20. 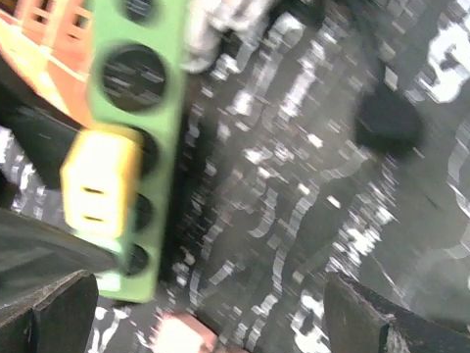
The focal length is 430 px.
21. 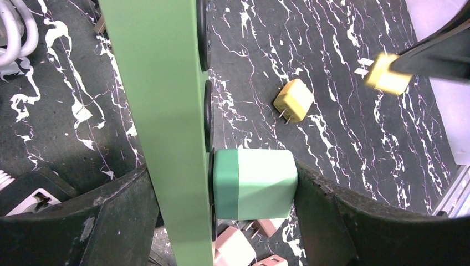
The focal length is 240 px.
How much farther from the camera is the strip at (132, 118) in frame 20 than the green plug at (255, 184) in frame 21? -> 97 mm.
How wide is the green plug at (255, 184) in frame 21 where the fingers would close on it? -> 44 mm.
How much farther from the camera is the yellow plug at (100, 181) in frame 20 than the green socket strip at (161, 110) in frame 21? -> 105 mm.
